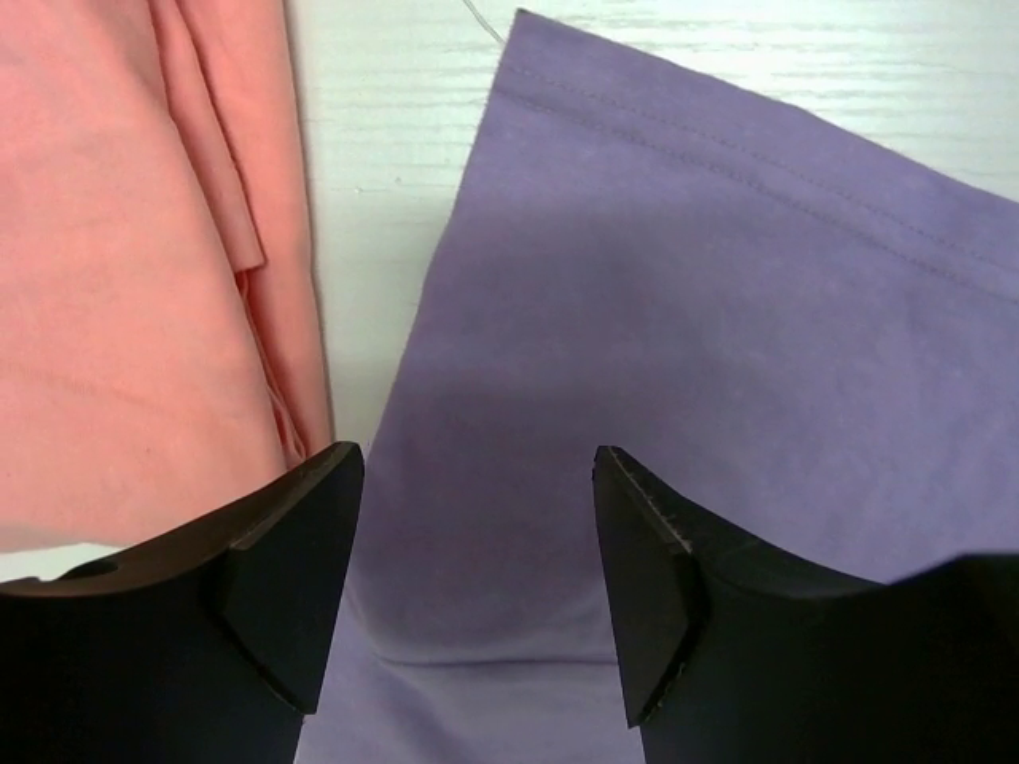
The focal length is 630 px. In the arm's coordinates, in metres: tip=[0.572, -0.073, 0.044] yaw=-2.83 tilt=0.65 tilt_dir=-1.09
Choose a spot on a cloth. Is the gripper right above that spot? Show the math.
Cloth: pixel (685, 274)
Going straight down, the gripper lands at: (491, 425)
Error right in the picture: about 0.050 m
Error up in the picture: about 0.042 m
Picture right, in the arm's axes = (cos(yaw), sin(yaw)) = (cos(-2.83), sin(-2.83)) = (-0.952, -0.307)
Picture up, in the arm's axes = (-sin(yaw), cos(yaw)) = (0.307, -0.952)
Move = error right * picture right + error up * picture up = 0.050 * (-0.952, -0.307) + 0.042 * (0.307, -0.952) = (-0.035, -0.055) m
New position = tip + move = (0.572, -0.073) + (-0.035, -0.055) = (0.537, -0.128) m
Distance to move = sqrt((-0.035)^2 + (-0.055)^2) = 0.065 m
Lined up (within 0.02 m)? 0.065 >= 0.02, so no
